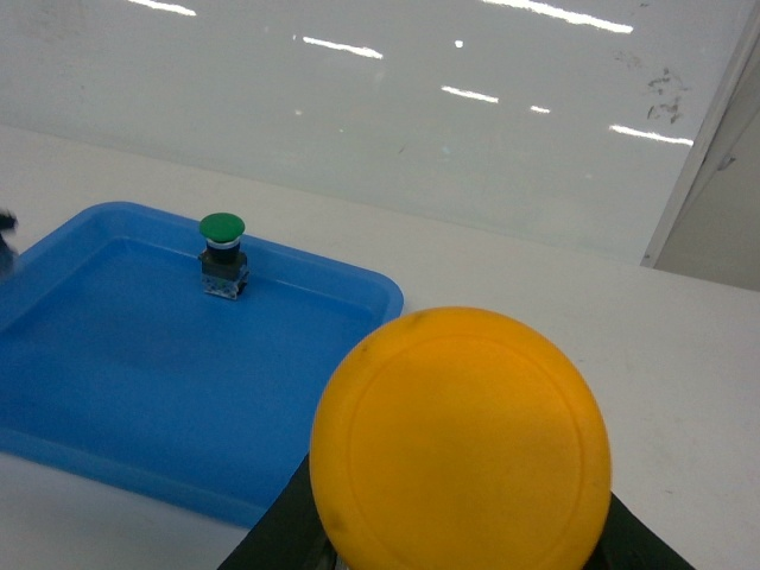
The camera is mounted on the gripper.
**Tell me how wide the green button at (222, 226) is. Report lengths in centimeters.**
3.5 cm, roughly.

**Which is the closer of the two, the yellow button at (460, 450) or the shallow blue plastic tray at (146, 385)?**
Pretty sure it's the yellow button.

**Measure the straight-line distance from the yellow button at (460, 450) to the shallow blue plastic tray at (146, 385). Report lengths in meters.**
Close to 0.353 m.

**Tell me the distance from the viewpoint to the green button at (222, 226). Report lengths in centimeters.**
It's 39.8 cm away.

